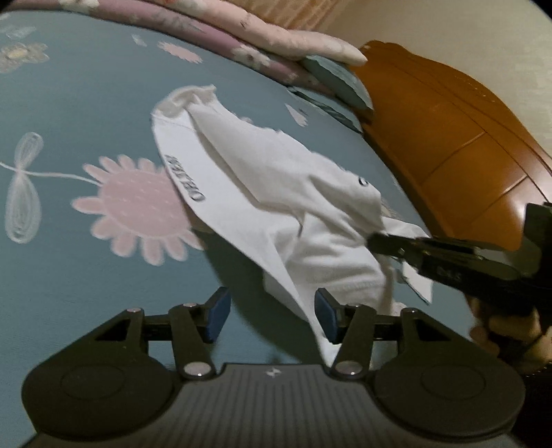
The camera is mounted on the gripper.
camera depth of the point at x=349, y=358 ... 0.063 meters
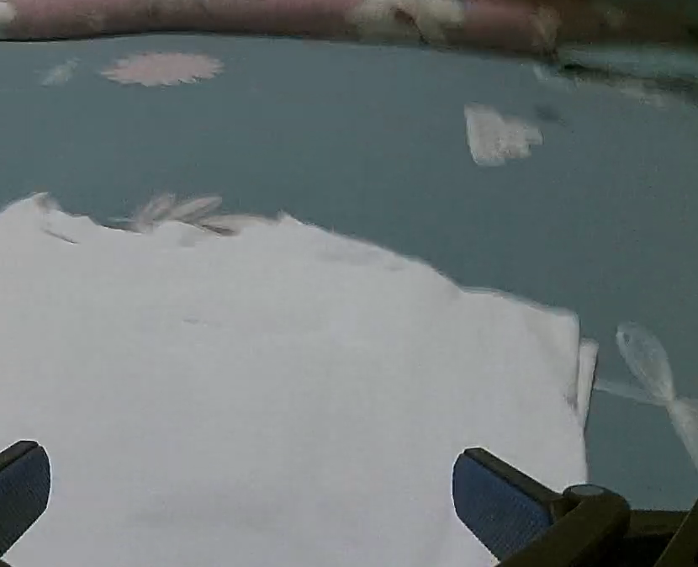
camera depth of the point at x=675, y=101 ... 0.610 meters
